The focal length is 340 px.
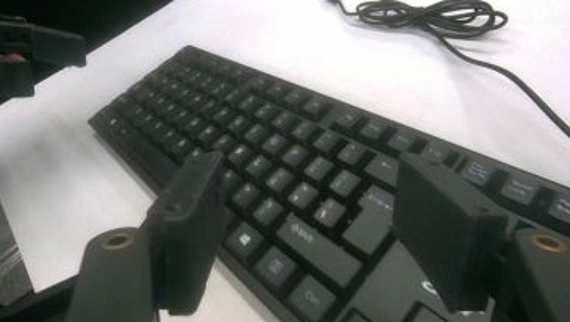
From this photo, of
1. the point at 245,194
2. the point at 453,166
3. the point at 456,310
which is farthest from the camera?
the point at 245,194

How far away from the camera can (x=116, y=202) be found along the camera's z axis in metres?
0.250

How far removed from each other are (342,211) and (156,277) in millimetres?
116

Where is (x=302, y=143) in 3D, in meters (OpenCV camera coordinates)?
(0.011, -0.011, 0.216)

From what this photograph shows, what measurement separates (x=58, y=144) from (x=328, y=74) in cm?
26.7

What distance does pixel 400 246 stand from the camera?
157 millimetres

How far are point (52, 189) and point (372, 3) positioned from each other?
33.3cm

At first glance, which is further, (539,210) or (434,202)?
(539,210)

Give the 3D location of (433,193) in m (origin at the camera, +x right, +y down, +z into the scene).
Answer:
(0.036, 0.008, 0.083)

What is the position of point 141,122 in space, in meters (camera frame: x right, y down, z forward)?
(-0.121, -0.032, 0.282)

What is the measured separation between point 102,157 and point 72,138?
2.37 inches

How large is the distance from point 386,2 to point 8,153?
403 millimetres

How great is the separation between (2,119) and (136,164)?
26.5 cm

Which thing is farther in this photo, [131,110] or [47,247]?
[131,110]

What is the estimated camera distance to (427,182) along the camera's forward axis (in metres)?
0.086

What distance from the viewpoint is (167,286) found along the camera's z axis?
0.072 metres

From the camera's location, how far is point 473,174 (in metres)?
0.165

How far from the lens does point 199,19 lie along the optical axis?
42.6 centimetres

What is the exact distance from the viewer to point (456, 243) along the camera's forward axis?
0.075 metres

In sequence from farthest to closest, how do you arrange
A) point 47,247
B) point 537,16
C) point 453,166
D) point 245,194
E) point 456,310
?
1. point 537,16
2. point 47,247
3. point 245,194
4. point 453,166
5. point 456,310

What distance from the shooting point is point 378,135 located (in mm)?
198

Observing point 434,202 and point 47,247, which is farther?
point 47,247

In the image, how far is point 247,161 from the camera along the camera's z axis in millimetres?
219
